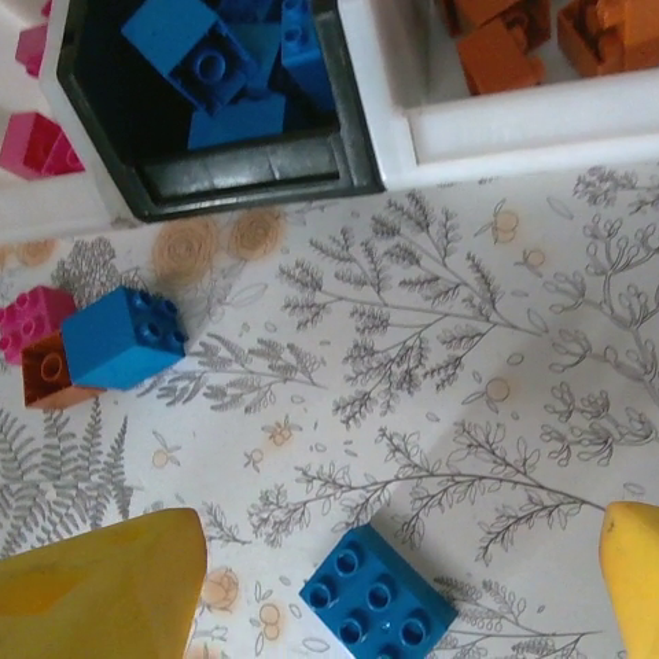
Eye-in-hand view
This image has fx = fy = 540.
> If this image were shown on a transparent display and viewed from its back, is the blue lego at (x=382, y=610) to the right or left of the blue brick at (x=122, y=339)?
Left.
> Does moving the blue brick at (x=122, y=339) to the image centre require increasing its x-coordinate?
Yes.
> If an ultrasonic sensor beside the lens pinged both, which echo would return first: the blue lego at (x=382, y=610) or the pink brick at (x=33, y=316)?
The blue lego.
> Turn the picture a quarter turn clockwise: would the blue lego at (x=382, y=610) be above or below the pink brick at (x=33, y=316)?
Below.
